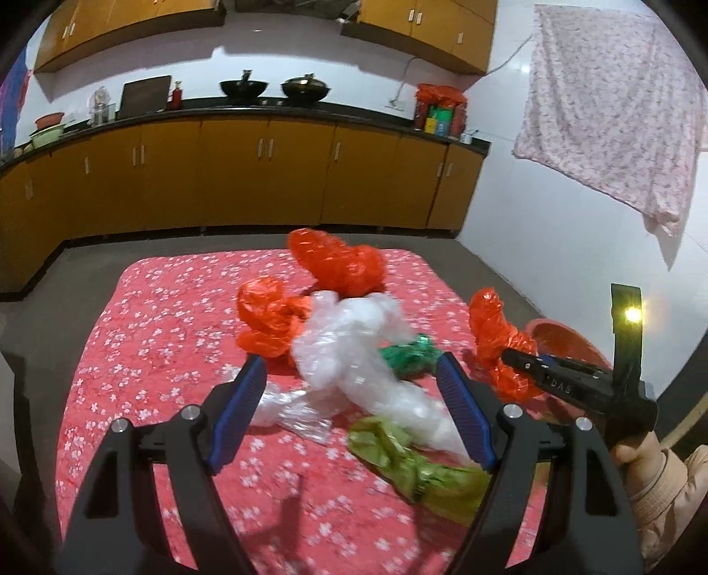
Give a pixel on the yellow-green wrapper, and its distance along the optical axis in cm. (416,469), 16 centimeters
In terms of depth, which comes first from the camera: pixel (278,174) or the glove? not in the image
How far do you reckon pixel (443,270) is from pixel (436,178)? 67 centimeters
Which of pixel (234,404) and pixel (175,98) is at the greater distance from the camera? pixel (175,98)
